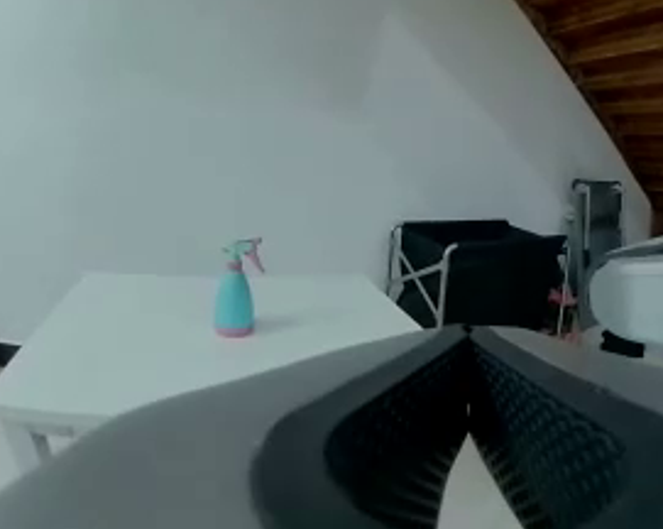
(1) Locate a bottle with one point.
Solution: (238, 290)
